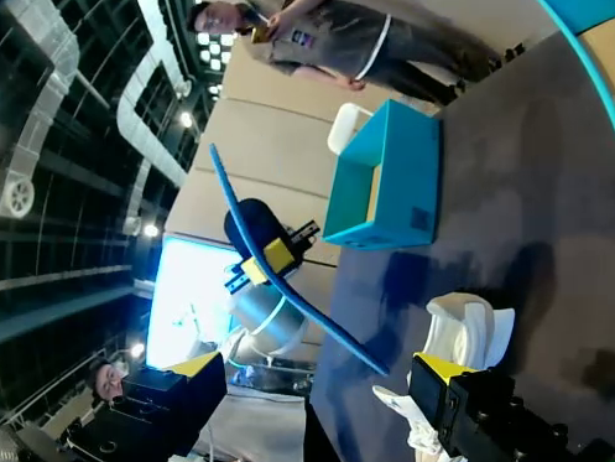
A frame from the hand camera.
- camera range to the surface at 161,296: 5.6 ft.
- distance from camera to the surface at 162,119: 15.7 ft.
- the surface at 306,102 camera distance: 8.1 ft.
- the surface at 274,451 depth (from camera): 2.3 ft.
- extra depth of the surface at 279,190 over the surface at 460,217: 6.4 ft.
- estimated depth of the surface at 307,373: 6.7 ft.
